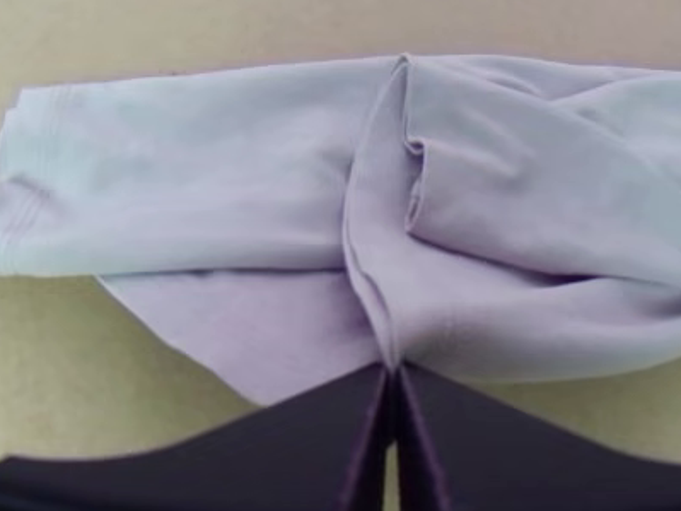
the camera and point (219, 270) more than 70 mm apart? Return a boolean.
true

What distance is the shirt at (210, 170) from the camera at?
about 188 mm

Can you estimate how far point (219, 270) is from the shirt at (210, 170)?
about 36 mm

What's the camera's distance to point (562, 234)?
about 204 mm

